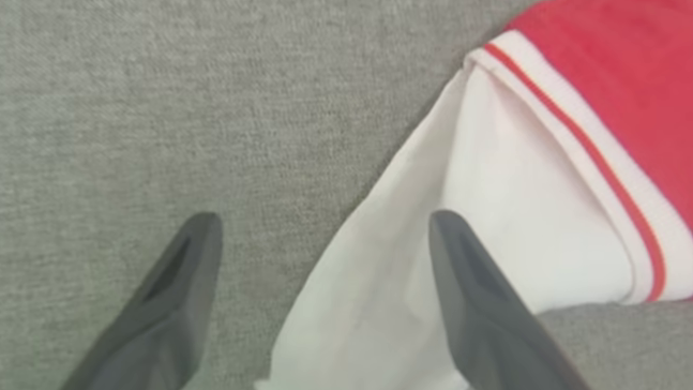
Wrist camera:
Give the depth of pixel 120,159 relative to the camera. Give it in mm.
130 millimetres
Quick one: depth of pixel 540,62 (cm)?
14.7 centimetres
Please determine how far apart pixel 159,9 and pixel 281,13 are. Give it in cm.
3.3 centimetres
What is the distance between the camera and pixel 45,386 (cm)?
12.1 centimetres
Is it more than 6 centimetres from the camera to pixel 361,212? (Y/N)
Y
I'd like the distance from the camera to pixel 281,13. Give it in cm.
14.7 centimetres
